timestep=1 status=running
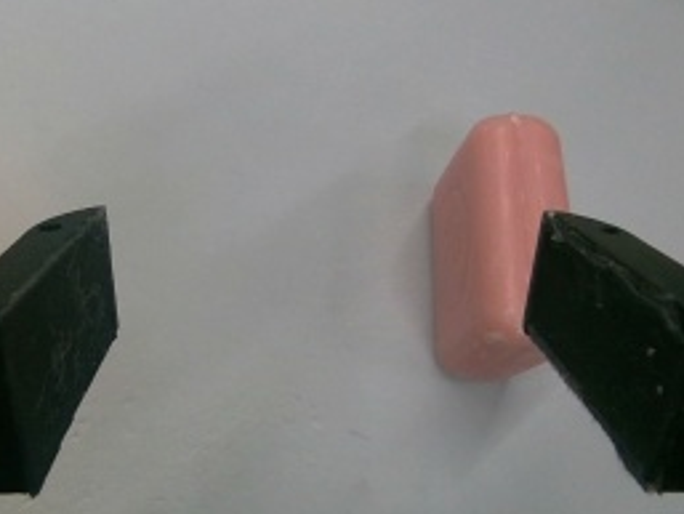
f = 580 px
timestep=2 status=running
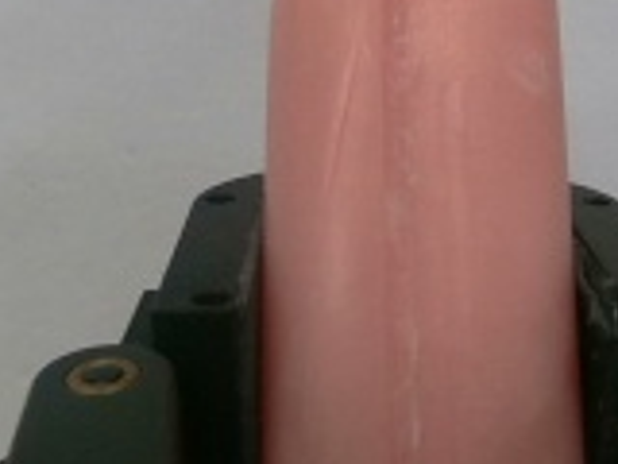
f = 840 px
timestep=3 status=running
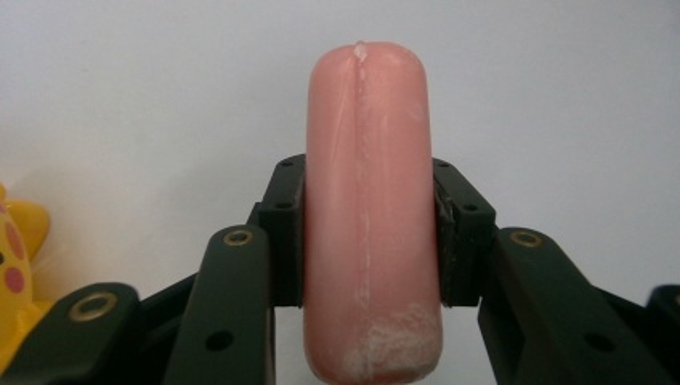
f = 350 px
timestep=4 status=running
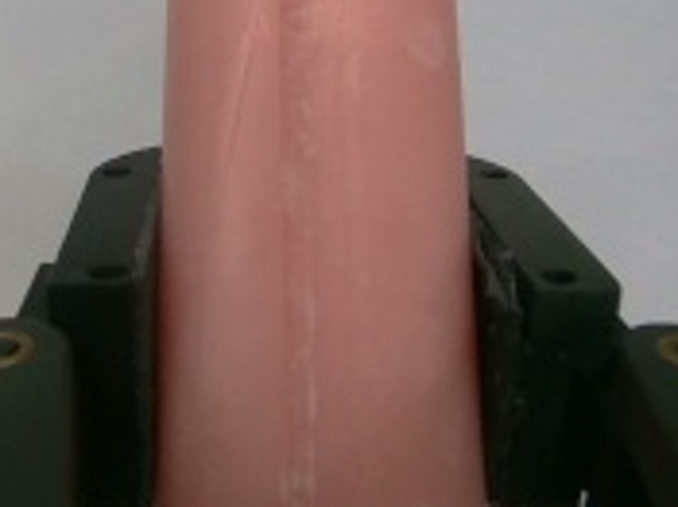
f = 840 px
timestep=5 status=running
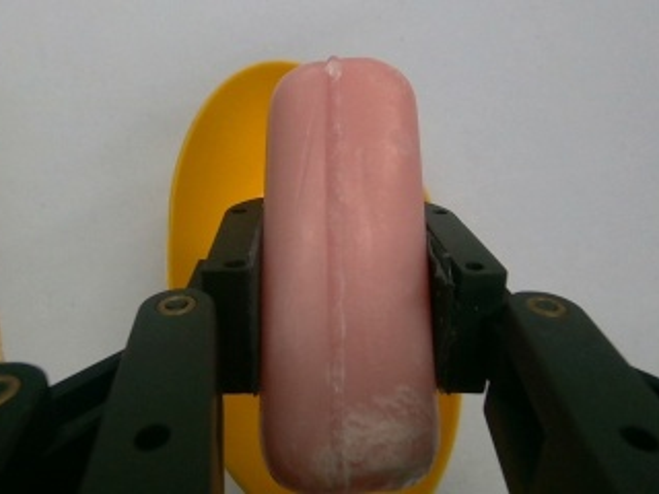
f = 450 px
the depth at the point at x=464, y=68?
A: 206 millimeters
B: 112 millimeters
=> A
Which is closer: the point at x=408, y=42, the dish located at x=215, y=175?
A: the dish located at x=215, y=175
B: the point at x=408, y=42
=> A
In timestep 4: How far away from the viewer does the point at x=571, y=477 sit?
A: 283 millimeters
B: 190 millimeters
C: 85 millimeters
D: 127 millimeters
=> C
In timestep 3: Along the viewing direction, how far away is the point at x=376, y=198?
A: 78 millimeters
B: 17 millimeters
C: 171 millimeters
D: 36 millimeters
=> A
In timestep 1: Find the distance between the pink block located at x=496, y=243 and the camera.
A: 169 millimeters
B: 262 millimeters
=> A
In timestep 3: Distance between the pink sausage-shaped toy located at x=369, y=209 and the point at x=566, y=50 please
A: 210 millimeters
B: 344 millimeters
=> A
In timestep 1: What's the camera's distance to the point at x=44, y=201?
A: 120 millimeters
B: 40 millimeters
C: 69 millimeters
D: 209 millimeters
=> D
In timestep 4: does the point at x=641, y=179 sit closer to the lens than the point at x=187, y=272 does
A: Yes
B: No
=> B
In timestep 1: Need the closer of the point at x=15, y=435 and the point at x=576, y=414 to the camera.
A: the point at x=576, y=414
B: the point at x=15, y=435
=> B
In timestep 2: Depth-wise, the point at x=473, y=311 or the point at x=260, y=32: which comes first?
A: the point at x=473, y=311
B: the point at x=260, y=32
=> A
